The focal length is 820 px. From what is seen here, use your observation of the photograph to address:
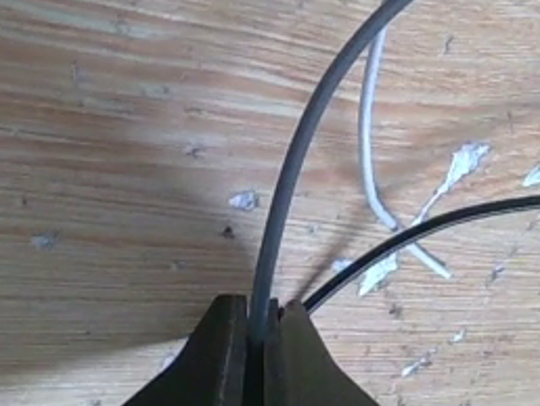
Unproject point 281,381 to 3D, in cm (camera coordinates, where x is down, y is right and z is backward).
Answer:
(2.2, 0.1, -9.9)

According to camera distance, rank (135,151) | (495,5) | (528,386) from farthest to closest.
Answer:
(528,386) > (495,5) > (135,151)

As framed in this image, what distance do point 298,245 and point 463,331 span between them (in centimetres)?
6.1

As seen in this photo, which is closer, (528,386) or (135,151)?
(135,151)

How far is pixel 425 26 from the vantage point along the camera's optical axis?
0.150m

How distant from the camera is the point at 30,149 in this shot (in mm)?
120

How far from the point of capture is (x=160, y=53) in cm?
12.5

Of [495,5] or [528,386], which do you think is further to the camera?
[528,386]

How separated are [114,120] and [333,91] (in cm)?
3.7

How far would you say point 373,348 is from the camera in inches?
7.12

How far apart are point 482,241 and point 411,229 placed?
25 mm

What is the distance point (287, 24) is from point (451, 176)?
0.055 meters

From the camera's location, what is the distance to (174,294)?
146 millimetres

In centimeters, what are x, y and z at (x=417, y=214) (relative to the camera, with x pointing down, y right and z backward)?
(0.2, 3.0, -17.0)

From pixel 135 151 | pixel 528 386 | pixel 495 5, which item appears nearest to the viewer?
pixel 135 151

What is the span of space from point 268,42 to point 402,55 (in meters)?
0.029

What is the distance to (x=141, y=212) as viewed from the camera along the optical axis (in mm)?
135

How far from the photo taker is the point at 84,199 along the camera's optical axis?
128 millimetres

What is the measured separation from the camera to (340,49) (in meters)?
0.142

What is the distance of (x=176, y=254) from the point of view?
5.60 inches

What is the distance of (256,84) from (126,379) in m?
0.058

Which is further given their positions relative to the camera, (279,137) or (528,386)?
(528,386)

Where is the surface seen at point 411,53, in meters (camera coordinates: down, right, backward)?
(-0.027, 0.026, -0.150)
